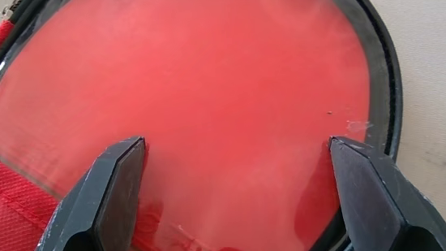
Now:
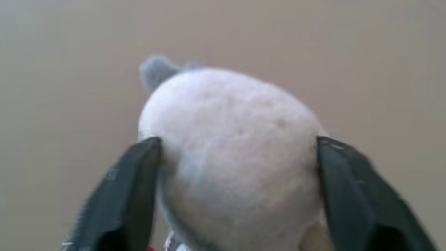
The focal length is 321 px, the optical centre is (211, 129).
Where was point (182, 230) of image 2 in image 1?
moved
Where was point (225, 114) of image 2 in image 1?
out of view
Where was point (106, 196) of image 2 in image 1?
on the gripper
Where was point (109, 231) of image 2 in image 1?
on the gripper
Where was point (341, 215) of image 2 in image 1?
on the gripper
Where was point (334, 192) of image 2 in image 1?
on the gripper
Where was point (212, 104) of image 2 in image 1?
out of view
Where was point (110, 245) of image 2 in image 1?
on the gripper
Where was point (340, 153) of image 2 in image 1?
on the gripper
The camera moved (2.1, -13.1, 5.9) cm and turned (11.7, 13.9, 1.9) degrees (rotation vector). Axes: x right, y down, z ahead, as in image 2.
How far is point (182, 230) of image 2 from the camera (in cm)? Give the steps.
Match in image 1: it moved, so can't triangulate
Depth: about 12.1 cm
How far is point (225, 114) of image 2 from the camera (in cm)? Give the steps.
Match in image 1: out of view, so can't triangulate
Depth: about 12.6 cm
